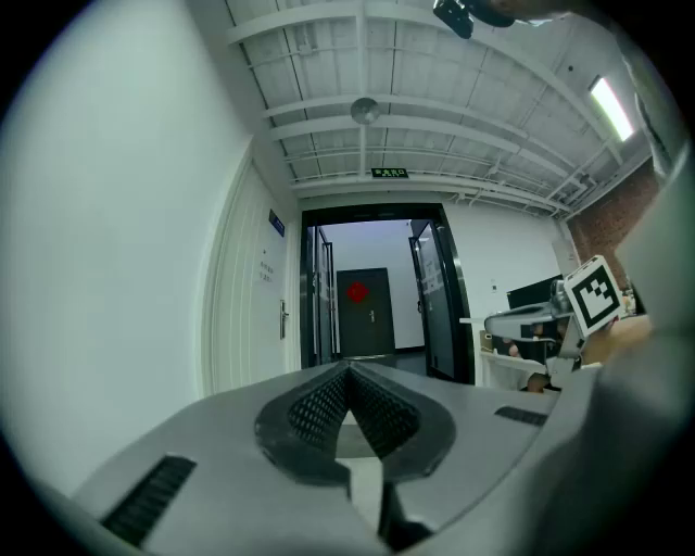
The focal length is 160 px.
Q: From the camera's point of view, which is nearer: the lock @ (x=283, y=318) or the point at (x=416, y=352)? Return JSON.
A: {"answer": "lock @ (x=283, y=318)"}
